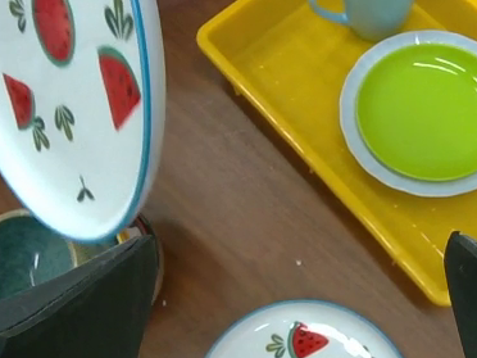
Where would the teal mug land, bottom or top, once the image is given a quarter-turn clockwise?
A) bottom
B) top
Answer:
B
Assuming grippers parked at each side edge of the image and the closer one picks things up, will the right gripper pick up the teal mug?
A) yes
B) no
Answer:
B
